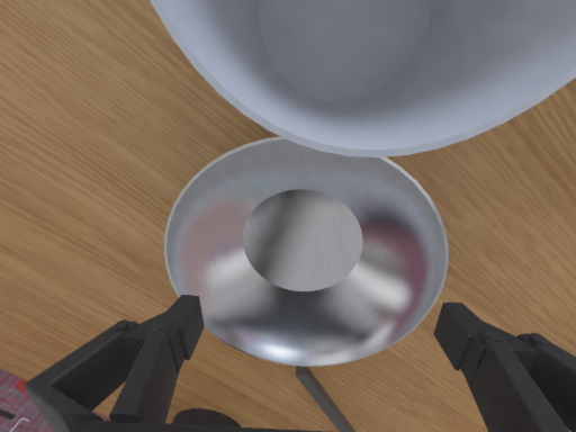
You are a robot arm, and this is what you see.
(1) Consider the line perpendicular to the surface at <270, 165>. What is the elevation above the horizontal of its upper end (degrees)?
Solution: 50
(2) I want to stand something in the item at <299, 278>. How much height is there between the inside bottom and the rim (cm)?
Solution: 3.5
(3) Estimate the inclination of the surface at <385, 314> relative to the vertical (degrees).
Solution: 43
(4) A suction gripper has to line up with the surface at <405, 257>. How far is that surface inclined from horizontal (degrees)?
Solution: 41
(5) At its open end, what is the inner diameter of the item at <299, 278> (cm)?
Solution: 15.5
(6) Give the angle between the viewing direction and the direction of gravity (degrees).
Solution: 26
